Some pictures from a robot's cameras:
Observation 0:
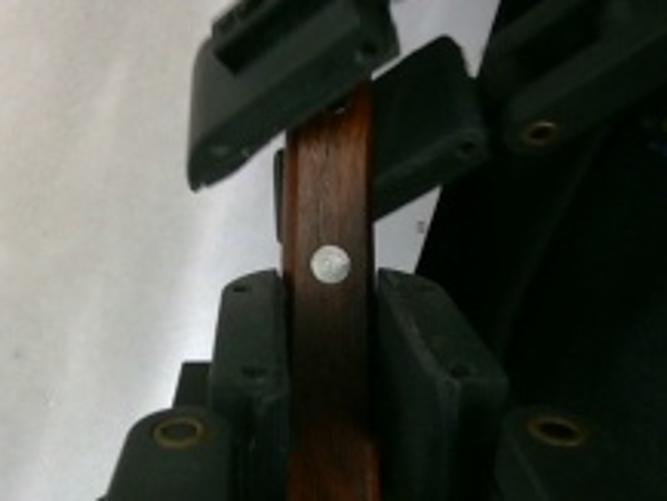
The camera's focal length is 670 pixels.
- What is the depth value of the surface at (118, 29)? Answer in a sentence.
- The surface at (118, 29) appears at a camera distance of 16.0 centimetres.
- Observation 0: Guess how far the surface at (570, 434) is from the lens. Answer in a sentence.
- By my estimate, the surface at (570, 434) is 6.7 centimetres from the camera.
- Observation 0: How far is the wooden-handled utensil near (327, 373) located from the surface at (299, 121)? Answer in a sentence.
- Measured point to point, the wooden-handled utensil near (327, 373) and the surface at (299, 121) are 3.8 centimetres apart.
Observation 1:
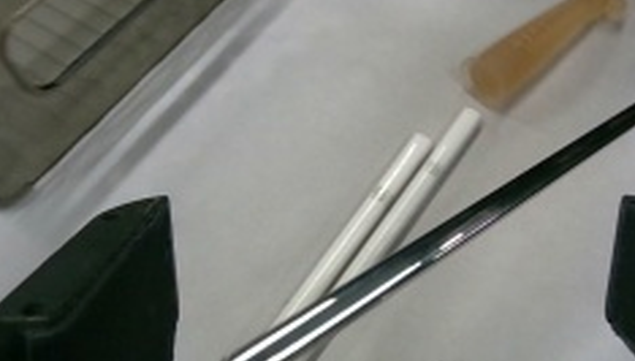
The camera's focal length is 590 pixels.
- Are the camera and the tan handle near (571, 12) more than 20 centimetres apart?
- Yep
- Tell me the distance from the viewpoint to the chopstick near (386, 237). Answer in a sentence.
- The estimated depth of the chopstick near (386, 237) from the camera is 20.2 centimetres.
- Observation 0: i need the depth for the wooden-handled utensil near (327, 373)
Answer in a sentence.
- Looking through the camera, the wooden-handled utensil near (327, 373) is about 8.7 centimetres away.
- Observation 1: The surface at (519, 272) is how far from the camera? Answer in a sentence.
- The surface at (519, 272) has a depth from the camera of 19.3 centimetres.
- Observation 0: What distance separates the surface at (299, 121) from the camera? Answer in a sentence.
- In camera coordinates, the surface at (299, 121) has a depth of 10.0 centimetres.
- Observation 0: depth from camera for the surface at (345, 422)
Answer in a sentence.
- The camera depth at the surface at (345, 422) is 8.6 centimetres.
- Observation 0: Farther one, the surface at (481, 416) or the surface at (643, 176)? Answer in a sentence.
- Of the surface at (481, 416) and the surface at (643, 176), the one sitting further away is the surface at (643, 176).
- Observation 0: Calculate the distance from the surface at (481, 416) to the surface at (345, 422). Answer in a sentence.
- Between the surface at (481, 416) and the surface at (345, 422), the distance is 2.3 centimetres.
